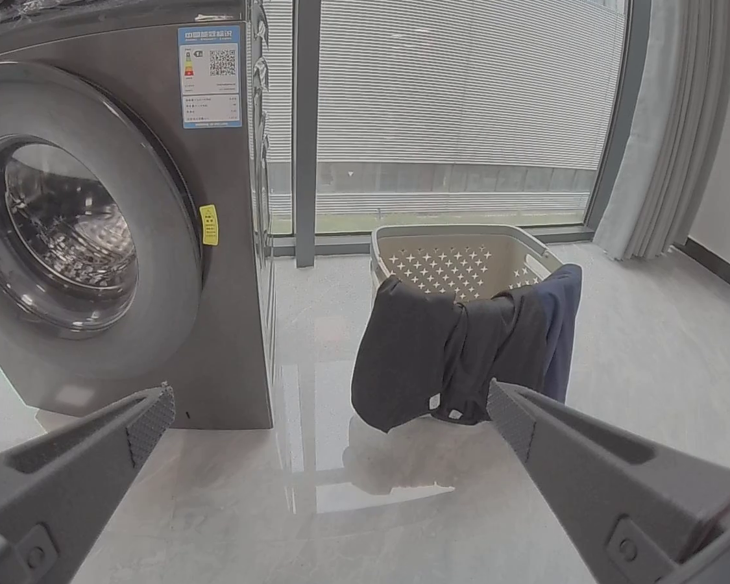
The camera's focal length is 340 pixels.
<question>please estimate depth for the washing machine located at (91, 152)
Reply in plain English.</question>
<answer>Around 270mm.</answer>
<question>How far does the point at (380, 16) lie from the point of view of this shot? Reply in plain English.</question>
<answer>873mm or so.</answer>
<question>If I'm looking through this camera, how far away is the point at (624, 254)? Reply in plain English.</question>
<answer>The depth is 1382mm.</answer>
